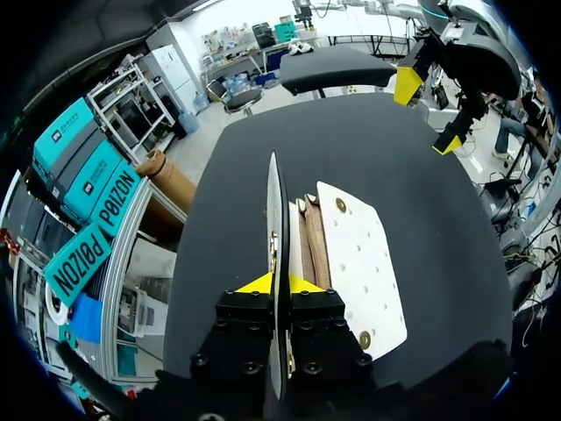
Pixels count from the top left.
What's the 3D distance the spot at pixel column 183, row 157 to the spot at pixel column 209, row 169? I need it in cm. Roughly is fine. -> Roughly 252 cm in a straight line.
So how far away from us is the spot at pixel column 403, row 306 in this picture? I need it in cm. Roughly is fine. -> The depth is 19 cm.
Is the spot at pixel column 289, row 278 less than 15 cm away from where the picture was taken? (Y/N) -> Y.
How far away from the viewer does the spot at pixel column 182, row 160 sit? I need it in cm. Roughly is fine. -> About 250 cm.
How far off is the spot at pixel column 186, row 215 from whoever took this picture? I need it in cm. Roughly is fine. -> The spot at pixel column 186, row 215 sits about 102 cm away.
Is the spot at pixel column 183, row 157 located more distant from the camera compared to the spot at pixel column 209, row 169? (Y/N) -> Y.
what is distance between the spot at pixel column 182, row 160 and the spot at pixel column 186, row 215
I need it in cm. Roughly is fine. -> About 191 cm.
